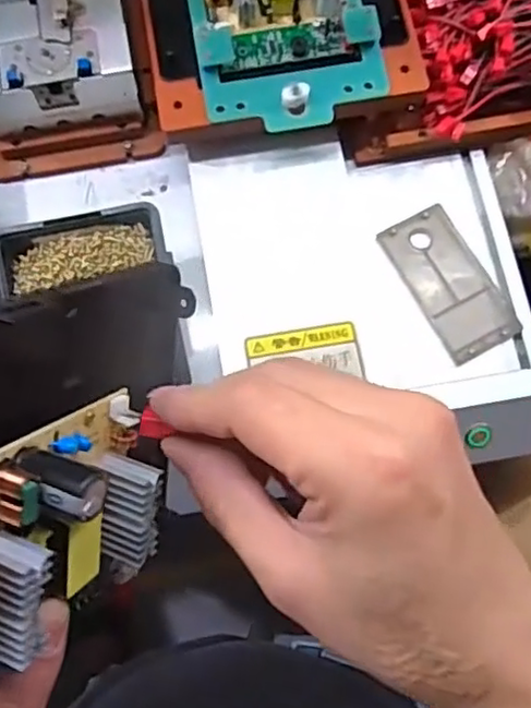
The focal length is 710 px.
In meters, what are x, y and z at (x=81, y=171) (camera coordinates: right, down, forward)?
(-0.151, -0.150, 0.571)

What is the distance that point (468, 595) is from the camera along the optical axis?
20.9 centimetres

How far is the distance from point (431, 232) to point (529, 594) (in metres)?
0.38

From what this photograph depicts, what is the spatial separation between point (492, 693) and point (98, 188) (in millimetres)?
469

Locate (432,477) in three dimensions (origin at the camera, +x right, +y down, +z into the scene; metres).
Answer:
(0.046, 0.034, 0.200)

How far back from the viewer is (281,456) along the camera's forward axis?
0.666ft

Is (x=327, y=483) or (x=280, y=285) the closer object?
(x=327, y=483)

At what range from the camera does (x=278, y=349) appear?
0.51 metres

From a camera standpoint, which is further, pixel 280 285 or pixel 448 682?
pixel 280 285

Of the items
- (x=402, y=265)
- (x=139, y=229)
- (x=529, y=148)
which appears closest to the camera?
(x=139, y=229)

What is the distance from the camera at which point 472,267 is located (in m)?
0.55

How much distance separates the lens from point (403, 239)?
0.56 m

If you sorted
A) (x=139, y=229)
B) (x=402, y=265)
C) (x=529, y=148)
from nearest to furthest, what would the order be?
1. (x=139, y=229)
2. (x=402, y=265)
3. (x=529, y=148)

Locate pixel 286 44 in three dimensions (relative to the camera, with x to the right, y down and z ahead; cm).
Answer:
(1.5, -22.9, 52.0)

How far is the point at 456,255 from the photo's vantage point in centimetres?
55.6

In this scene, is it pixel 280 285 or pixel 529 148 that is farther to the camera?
pixel 529 148

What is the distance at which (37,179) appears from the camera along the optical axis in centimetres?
56.7

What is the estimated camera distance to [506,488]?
25.58 inches

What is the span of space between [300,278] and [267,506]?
1.079 feet

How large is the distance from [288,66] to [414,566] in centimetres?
41.9

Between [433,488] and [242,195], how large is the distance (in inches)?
15.11

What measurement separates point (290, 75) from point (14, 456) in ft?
1.30

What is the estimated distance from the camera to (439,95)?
54.5 cm
